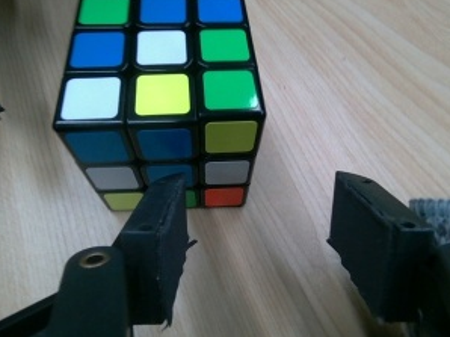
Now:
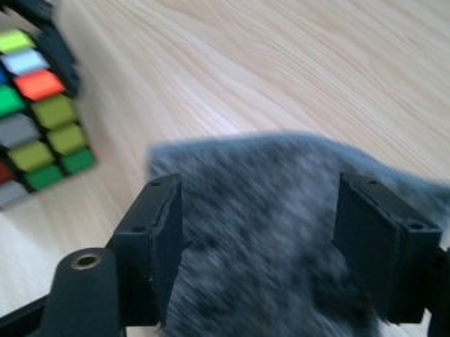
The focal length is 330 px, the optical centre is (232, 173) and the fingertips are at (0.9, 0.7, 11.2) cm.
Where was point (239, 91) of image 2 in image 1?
[438, 94]
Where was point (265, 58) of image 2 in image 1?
out of view
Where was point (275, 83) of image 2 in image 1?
out of view
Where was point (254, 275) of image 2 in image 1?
out of view
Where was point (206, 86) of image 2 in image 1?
[393, 84]
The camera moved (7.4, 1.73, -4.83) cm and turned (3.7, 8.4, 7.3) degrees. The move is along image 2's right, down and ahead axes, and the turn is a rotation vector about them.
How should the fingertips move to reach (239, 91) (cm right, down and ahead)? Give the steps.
Same point in image 1: (438, 94)
Lens distortion: small
Corrected for the turn = (438, 94) rotated by (-3.7, -8.4, -7.3) degrees = (365, 101)
Parallax in x = 365 - 239 = 126 px
Pixels from centre = 365 - 232 = 133 px
Depth = (focal length * move right - pixels from centre * move ahead) / parallax = (330 * 7.4 - 133 * (-4.83)) / 126 = (2442 - (-642.39)) / 126 = 3084.39 / 126 = 24.5 cm
Right of the camera = (x - centre x) * depth / focal length = (239 - 232) * 24.5 / 330 = 0.5 cm
Down from the camera = (y - centre y) * depth / focal length = (91 - 173) * 24.5 / 330 = -6.1 cm
Offset = (right, down, depth) - fingertips = (0.5, -6.1, 24.5) - (0.9, 0.7, 11.2) = (-0.4, -6.8, 13.3) cm
Between the fingers? no
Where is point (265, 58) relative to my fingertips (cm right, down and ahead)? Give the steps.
Same point in image 1: out of view, so can't triangulate
Estimated depth ~ 26.8 cm
Right of the camera = (x - centre x) * depth / focal length = (265 - 232) * 26.8 / 330 = 2.7 cm
Down from the camera = (y - centre y) * depth / focal length = (58 - 173) * 26.8 / 330 = -9.3 cm
Offset = (right, down, depth) - fingertips = (2.7, -9.3, 26.8) - (0.9, 0.7, 11.2) = (1.8, -10.0, 15.6) cm
Between the fingers? no
